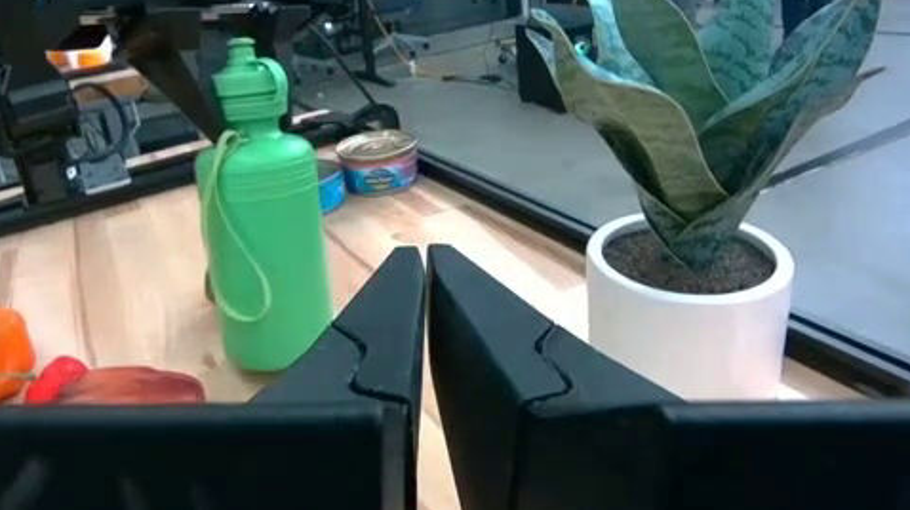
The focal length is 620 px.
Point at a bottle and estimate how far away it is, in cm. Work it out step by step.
Position in the image: (261, 227)
Endpoints: (201, 211), (318, 198)
Apparent size = sqrt((318 - 201)^2 + (211 - 198)^2) = 118 px
Physical size: about 6.7 cm
Distance from the camera = focal length * physical size / apparent size = 620 * 6.7 / 118 = 35.2 cm
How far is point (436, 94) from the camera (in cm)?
453.2
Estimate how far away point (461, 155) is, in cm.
328.8
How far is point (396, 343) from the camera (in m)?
0.07
